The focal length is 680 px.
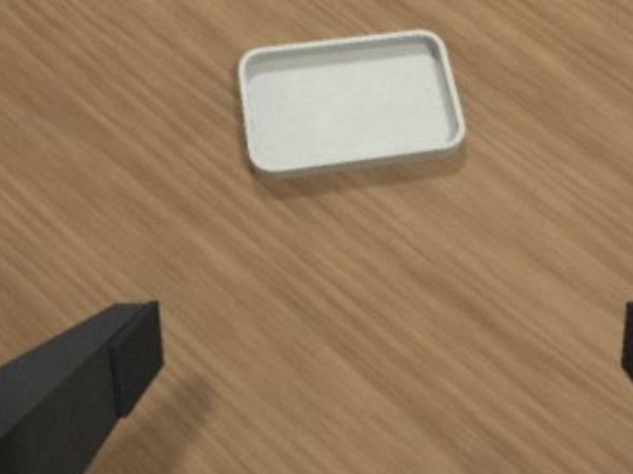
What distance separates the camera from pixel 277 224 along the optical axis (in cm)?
42.6

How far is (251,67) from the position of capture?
18.20 inches

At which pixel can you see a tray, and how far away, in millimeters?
(350,103), 450 millimeters

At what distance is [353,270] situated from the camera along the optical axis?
1.357ft

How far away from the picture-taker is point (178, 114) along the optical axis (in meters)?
0.455
